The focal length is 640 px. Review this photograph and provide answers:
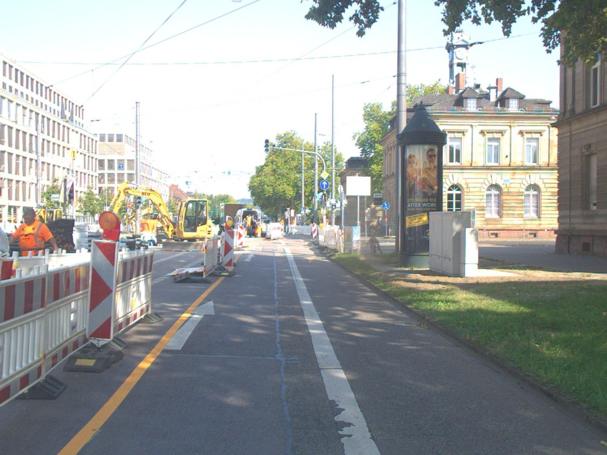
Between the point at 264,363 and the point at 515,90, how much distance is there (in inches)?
2135

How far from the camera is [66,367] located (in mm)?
6630

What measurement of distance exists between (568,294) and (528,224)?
46.3 metres

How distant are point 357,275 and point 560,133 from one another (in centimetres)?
1403

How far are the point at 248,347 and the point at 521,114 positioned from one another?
170 ft

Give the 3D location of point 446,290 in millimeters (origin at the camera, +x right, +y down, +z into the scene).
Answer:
(3137, 1305, 14127)

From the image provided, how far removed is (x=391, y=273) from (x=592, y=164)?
12562 millimetres

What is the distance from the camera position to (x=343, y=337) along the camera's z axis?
357 inches

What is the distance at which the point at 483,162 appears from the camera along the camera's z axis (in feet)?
183

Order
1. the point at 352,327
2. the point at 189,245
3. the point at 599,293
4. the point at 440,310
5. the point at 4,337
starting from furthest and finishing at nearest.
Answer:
the point at 189,245 → the point at 599,293 → the point at 440,310 → the point at 352,327 → the point at 4,337

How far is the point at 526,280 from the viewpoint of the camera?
49.6 feet

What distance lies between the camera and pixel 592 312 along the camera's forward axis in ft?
32.3

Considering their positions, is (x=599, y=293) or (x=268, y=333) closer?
(x=268, y=333)

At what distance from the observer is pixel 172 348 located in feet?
26.1

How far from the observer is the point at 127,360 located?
7.01 metres

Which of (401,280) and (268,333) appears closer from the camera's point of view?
(268,333)

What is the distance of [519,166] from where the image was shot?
5540cm

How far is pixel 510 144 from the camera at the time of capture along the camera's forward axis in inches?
2197

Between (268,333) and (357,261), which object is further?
(357,261)

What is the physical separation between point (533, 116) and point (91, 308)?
178ft

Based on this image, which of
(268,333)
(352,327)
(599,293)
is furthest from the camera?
(599,293)

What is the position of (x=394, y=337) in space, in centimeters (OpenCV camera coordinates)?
(129, 149, 915)

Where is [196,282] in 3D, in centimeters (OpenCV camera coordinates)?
(-273, 134, 1629)
